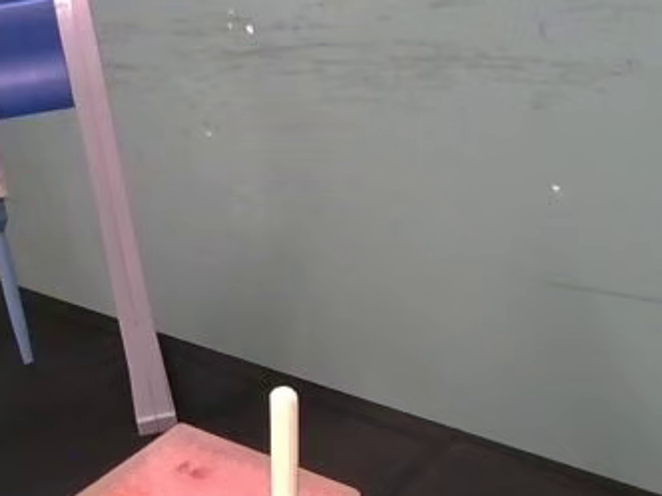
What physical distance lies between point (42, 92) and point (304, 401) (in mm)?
255

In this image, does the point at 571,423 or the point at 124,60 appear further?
the point at 124,60

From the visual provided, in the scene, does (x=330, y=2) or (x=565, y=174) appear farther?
(x=330, y=2)

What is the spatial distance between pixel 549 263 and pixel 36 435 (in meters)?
0.460

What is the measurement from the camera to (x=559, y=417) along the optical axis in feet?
2.532

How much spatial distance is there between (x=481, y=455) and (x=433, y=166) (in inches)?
14.12

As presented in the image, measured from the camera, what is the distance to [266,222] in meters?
0.910

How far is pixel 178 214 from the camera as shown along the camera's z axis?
0.999 meters

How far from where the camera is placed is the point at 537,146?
2.271 ft

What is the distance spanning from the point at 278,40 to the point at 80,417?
1.474ft

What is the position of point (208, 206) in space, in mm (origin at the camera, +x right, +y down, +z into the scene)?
(-151, -50, 960)

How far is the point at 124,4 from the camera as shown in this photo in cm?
92.2

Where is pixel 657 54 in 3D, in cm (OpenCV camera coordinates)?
(23.2, -13.6, 61.6)

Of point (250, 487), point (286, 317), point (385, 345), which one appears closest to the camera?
point (250, 487)

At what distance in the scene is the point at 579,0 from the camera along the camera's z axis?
0.635 metres

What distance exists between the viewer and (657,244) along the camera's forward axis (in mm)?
662

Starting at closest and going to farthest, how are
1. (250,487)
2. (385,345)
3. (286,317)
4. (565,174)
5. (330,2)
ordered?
(250,487)
(565,174)
(330,2)
(385,345)
(286,317)

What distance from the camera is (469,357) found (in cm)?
81.0

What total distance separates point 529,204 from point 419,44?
169mm

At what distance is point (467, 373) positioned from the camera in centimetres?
81.7

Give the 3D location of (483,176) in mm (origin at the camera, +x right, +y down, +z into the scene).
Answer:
(133, -61, 730)

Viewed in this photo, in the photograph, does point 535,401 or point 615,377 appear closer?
point 615,377

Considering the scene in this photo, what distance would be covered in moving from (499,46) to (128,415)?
1.380ft
